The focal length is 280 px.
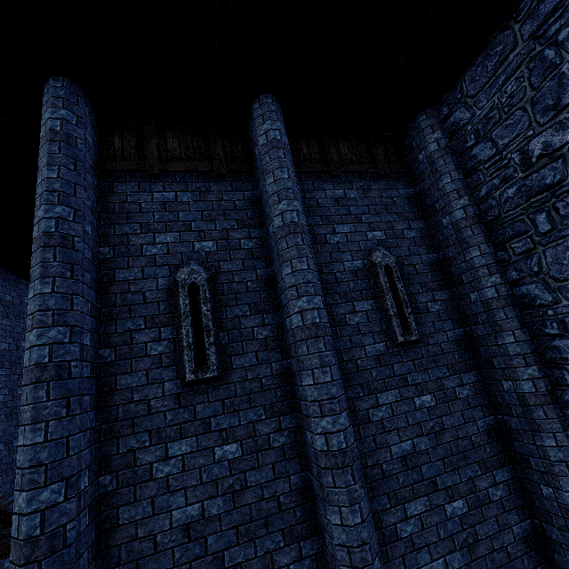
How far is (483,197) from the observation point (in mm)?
5027

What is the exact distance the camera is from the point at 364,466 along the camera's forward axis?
4109mm

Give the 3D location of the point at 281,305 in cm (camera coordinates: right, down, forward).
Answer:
(-5, 32, 436)

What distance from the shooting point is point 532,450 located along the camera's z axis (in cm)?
434

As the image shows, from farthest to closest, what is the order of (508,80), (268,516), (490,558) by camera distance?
1. (508,80)
2. (490,558)
3. (268,516)

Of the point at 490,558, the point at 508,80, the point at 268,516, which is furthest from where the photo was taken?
the point at 508,80

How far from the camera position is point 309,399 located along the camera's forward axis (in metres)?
3.57

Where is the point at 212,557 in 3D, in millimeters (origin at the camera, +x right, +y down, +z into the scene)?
(-855, 3268, 3400)

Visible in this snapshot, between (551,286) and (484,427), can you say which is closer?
(551,286)

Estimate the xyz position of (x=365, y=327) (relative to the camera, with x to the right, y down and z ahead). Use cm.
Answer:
(137, 73, 480)

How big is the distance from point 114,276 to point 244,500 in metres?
3.52

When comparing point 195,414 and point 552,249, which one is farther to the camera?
point 552,249

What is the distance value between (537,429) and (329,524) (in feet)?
11.3

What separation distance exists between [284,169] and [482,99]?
368 centimetres

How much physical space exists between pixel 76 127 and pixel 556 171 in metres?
6.72

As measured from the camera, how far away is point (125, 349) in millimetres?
3873

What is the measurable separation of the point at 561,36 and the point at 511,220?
2.40m

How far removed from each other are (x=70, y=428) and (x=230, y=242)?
3.11 m

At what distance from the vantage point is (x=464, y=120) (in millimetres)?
5219

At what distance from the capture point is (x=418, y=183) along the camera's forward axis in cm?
600

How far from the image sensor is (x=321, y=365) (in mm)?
3578

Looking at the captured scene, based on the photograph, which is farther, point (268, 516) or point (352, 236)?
point (352, 236)

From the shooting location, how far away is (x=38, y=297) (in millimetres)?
3090
